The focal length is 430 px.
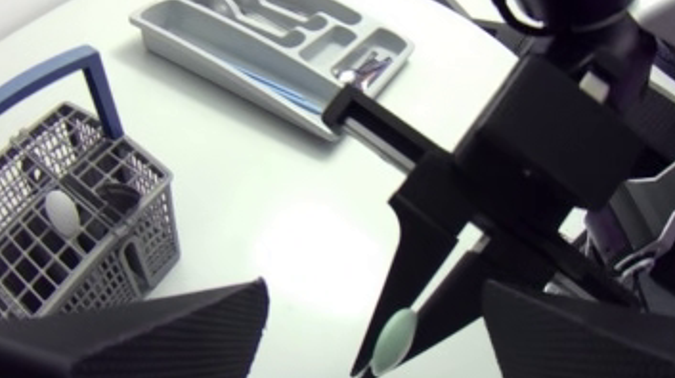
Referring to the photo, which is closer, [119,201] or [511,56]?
[119,201]

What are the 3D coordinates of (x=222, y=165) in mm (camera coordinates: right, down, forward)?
(-131, -27, 482)

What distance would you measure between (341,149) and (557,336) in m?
0.47

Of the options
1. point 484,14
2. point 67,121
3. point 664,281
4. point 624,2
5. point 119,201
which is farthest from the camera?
point 664,281

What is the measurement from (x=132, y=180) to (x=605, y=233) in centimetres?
42.0

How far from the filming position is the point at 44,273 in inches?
9.37

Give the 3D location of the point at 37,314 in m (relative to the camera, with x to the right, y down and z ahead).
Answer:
(-0.192, 0.079, 0.218)

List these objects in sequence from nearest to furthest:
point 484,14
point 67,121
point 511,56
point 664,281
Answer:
point 67,121
point 511,56
point 484,14
point 664,281

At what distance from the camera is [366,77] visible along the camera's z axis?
0.63 metres

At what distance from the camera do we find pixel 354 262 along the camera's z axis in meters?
0.44

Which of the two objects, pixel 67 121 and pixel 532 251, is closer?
pixel 532 251

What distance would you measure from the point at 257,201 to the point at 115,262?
7.55 inches

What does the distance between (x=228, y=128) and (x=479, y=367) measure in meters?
0.39

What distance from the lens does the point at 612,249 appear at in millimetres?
351

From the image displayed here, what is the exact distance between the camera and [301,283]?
40.9 centimetres

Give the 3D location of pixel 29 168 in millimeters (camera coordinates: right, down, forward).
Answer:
(-247, -15, 283)

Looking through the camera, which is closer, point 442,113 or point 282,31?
point 442,113

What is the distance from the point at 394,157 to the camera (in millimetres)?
186

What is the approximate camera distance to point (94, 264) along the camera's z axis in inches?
10.13

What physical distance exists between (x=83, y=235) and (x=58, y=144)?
0.09m

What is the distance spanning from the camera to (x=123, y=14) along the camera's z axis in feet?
2.10

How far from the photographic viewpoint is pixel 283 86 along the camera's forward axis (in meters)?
0.58

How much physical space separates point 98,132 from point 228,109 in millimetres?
233
